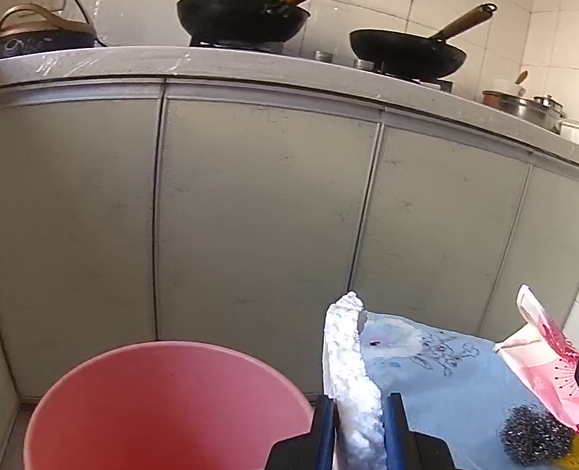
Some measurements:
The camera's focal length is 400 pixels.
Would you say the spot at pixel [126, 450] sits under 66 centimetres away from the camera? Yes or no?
Yes

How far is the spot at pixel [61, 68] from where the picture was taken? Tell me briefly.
Maybe 57.1 centimetres.

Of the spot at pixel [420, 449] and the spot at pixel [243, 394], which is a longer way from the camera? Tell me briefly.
The spot at pixel [243, 394] is deeper.

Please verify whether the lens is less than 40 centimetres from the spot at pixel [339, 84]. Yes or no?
No

